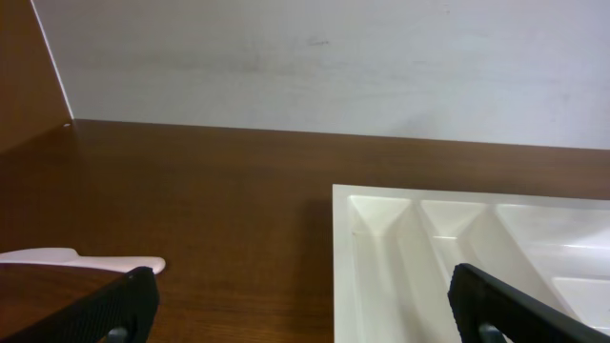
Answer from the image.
Prompt: Which is farther out, point (538,170) or point (540,248)?
Response: point (538,170)

Prompt: Which is farther out, point (473,133) or point (408,223)?
Response: point (473,133)

Prompt: Which is farther out, point (182,206) or point (372,169)?
Response: point (372,169)

Prompt: what's the real distance point (473,133) to point (398,248)
Answer in centimeters. Number only.
Response: 36.7

Prompt: What is the depth value of point (398,248)? Answer in centimeters. Number only.
Response: 35.1

Prompt: Estimate the real-world distance between point (540,248) and point (538,170). Answer in centimeters. Number only.
Response: 22.6

